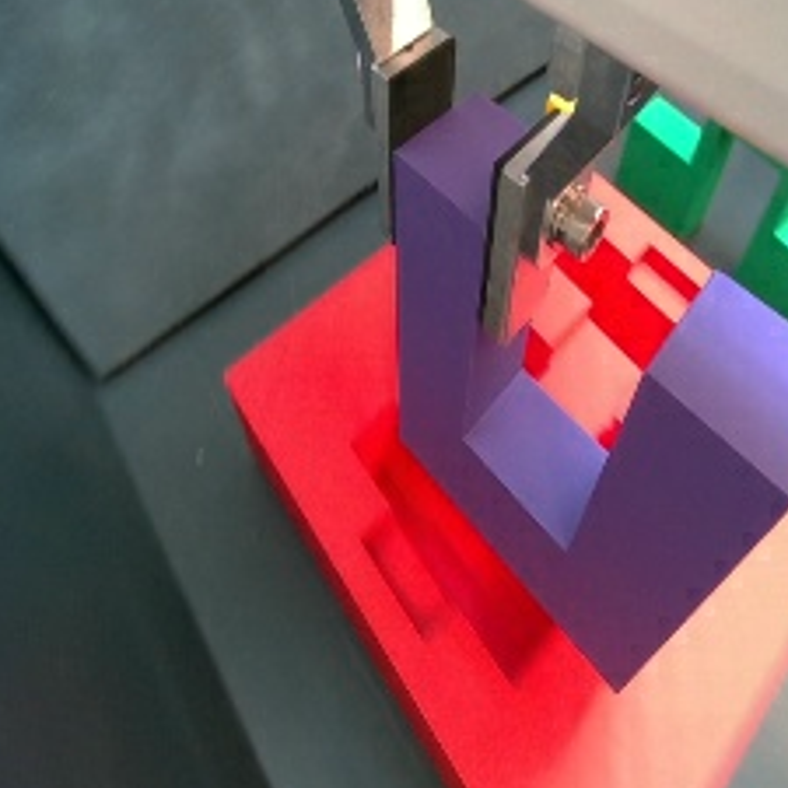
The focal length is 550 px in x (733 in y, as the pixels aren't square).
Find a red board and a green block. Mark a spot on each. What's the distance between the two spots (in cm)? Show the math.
Red board: pixel (509, 716), depth ≈ 19.8 cm
Green block: pixel (674, 166), depth ≈ 36.4 cm
Difference across the image ≈ 23.9 cm
Depth difference = 36.4 - 19.8 = 16.6 cm
Total distance = √(difference across the image² + depth difference²) = √(23.9² + 16.6²) = 29.1 cm
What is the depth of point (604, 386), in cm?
27.4
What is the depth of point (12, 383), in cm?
24.6
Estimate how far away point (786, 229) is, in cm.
32.5
